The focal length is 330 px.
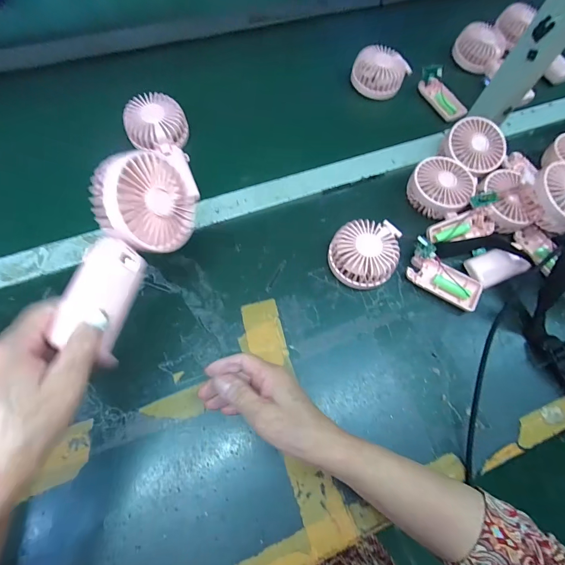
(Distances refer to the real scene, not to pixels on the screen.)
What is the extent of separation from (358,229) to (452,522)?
308mm

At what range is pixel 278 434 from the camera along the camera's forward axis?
10.61 inches

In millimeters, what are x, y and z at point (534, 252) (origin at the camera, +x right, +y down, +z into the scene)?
(356, -42, 463)

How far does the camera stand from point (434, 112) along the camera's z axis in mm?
582

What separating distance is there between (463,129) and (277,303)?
0.389 m

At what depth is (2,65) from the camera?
22.08 inches

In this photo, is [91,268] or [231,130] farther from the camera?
[231,130]

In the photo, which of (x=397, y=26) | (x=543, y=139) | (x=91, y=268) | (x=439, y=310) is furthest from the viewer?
(x=397, y=26)

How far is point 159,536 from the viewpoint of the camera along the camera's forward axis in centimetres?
31.7

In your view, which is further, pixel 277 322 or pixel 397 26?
pixel 397 26

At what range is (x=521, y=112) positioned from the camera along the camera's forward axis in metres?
0.599

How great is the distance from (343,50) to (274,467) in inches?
27.93

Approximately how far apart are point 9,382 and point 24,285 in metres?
0.270

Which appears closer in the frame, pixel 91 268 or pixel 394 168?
pixel 91 268

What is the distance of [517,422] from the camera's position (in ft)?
1.242

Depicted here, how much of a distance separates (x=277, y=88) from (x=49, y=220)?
19.06 inches

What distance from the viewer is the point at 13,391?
20.5 centimetres

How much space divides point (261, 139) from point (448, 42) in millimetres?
441

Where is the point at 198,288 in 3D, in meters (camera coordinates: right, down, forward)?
(-0.108, 0.007, 0.421)

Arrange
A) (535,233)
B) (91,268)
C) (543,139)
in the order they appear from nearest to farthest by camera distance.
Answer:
(91,268), (535,233), (543,139)

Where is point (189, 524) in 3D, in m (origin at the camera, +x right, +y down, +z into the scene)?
(-0.091, 0.237, 0.321)

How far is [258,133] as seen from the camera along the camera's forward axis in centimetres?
58.9

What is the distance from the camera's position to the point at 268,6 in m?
0.701
